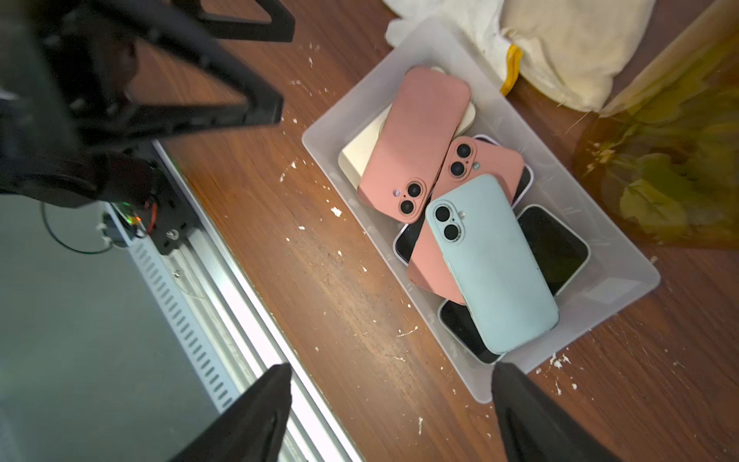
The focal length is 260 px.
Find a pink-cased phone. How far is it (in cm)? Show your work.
Position in the image: (432, 98)
Edge pixels: (384, 213), (442, 73)
Span in pixels = sqrt((442 - 384)**2 + (213 - 73)**2) = 152 px
True span ~ 15.2 cm
Depth = focal length * true span / span in pixels = 260 * 15.2 / 152 = 26.0 cm
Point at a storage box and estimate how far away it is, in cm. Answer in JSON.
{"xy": [619, 275], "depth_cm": 24.2}
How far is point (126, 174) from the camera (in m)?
0.33
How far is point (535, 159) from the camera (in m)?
0.27
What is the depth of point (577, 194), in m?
0.25
